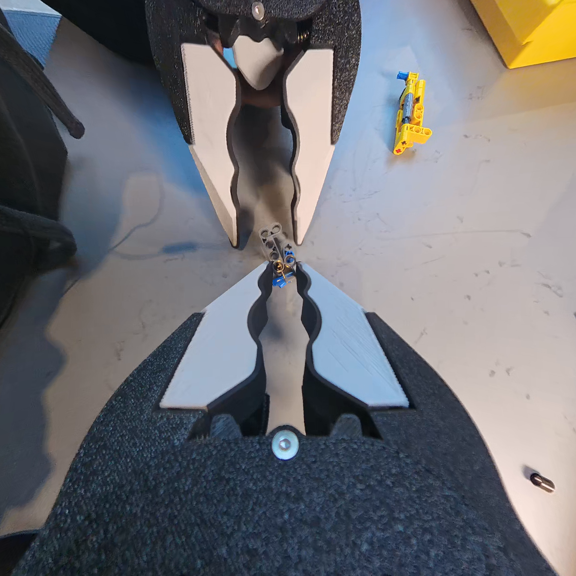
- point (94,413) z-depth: 15.2 centimetres.
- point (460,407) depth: 6.3 centimetres.
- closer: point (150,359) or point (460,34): Point (150,359).
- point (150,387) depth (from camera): 6.7 centimetres.
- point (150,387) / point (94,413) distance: 12.9 centimetres.
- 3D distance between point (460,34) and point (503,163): 14.5 centimetres.
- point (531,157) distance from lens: 21.0 centimetres.
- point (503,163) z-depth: 20.7 centimetres.
